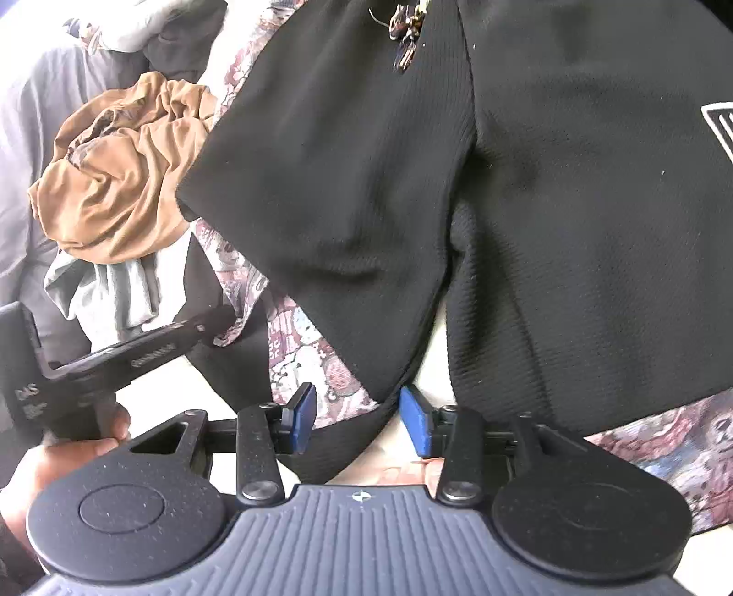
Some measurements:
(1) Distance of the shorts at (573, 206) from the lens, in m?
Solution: about 0.119 m
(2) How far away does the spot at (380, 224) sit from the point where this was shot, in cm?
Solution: about 16.6 cm
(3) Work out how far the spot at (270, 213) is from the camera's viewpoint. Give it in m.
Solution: about 0.185 m
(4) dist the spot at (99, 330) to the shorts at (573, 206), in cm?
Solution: about 53.5 cm
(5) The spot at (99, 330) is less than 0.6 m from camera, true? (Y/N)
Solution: Y
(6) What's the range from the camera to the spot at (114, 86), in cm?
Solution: about 40.1 cm
